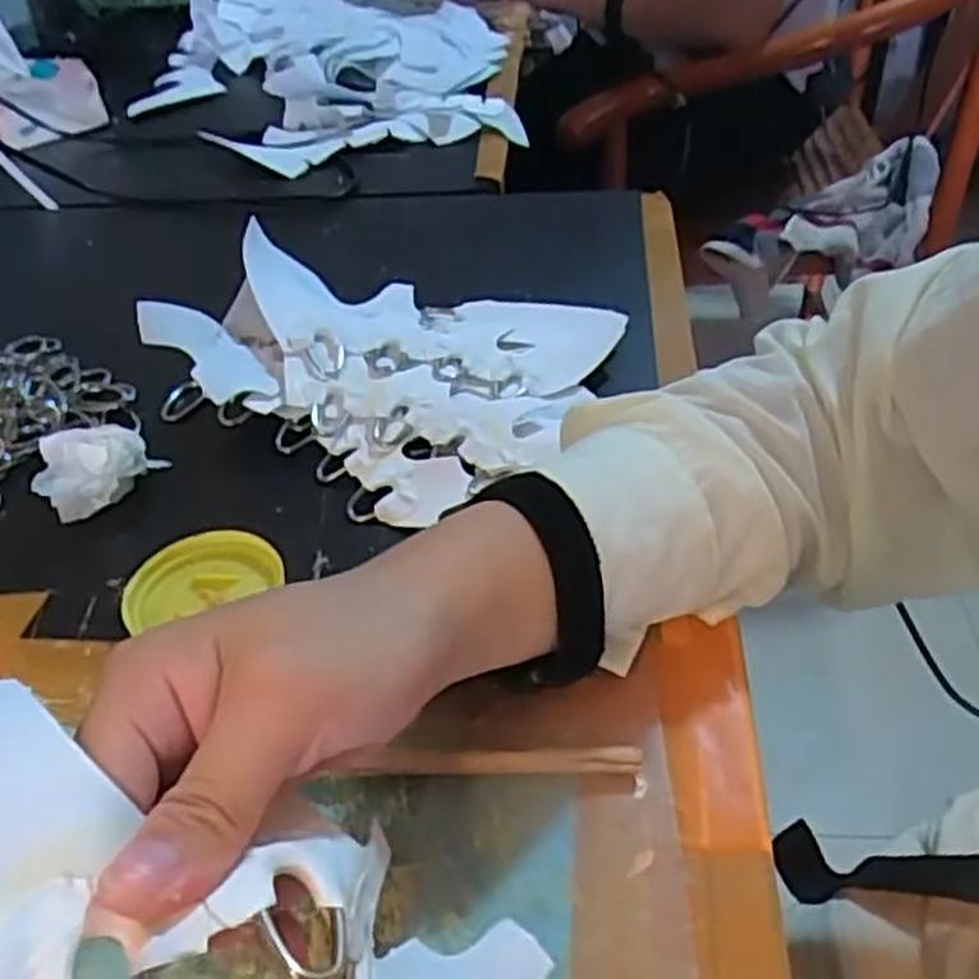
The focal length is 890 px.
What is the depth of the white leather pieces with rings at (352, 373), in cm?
47.0
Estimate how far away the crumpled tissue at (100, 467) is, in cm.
42.7
